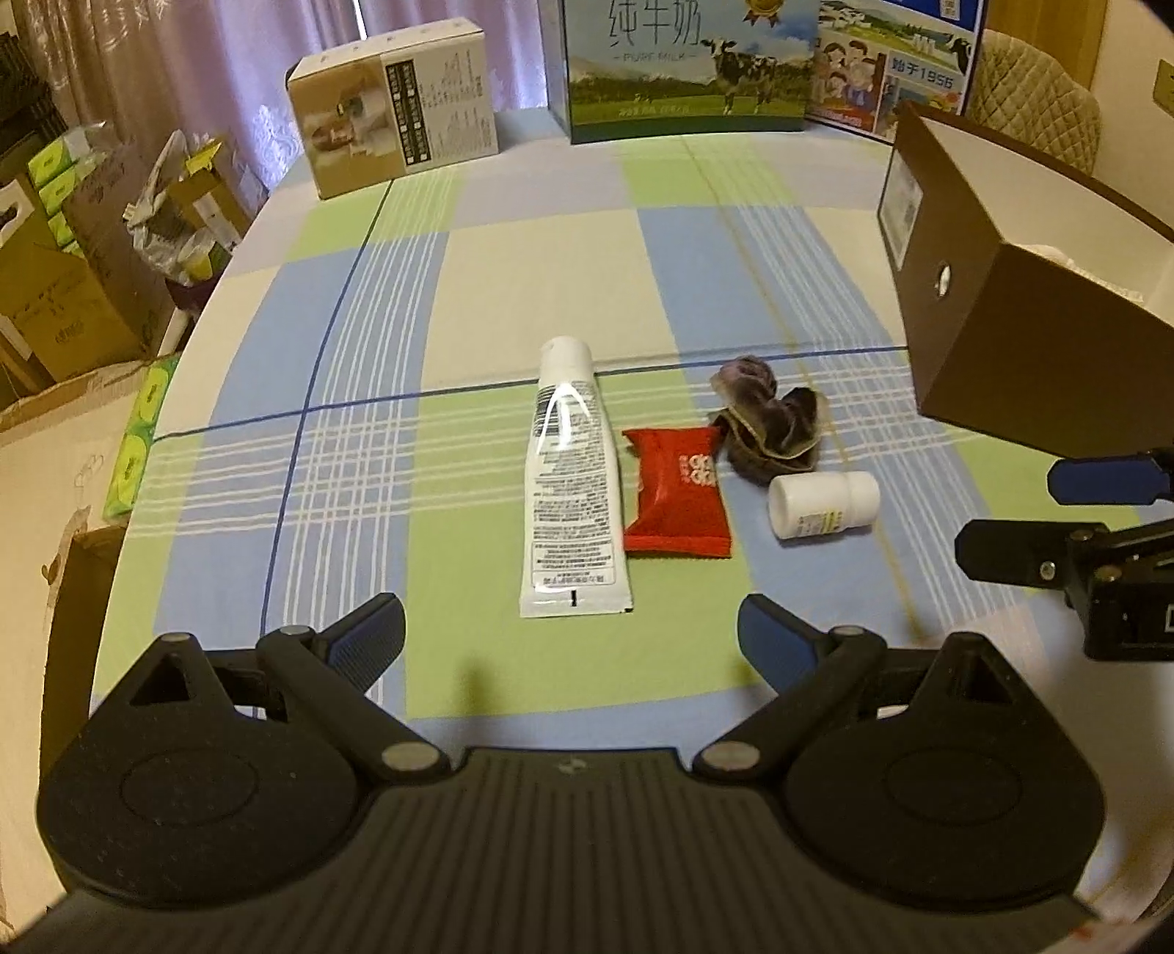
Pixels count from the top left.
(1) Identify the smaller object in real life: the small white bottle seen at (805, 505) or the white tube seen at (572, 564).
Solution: small white bottle
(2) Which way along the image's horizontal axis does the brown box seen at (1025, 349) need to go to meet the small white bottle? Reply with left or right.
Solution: left
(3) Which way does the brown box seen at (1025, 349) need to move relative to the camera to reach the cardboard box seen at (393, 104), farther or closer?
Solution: farther
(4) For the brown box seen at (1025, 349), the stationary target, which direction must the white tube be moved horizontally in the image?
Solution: right
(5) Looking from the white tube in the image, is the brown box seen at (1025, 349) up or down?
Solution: up
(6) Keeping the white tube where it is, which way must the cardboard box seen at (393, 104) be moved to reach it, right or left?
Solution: right
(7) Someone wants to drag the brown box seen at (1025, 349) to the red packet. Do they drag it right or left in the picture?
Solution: left
